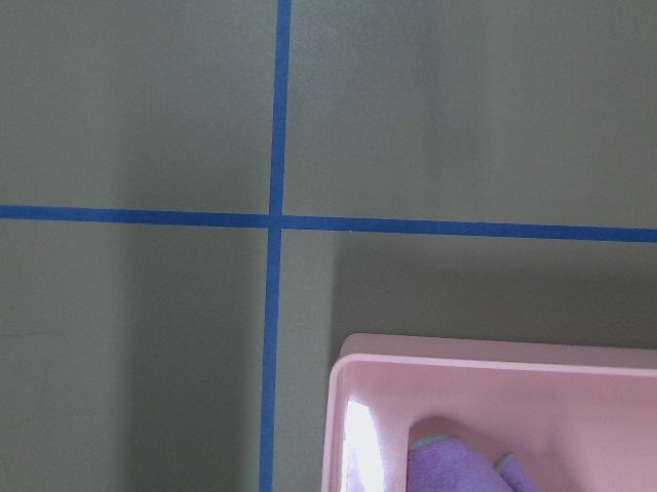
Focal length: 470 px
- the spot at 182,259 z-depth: 357 mm.
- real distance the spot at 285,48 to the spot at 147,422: 301 mm.
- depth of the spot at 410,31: 353 mm.
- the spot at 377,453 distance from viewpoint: 356 mm.
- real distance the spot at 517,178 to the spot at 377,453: 231 mm.
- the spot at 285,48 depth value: 354 mm.
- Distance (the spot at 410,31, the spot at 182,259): 241 mm.
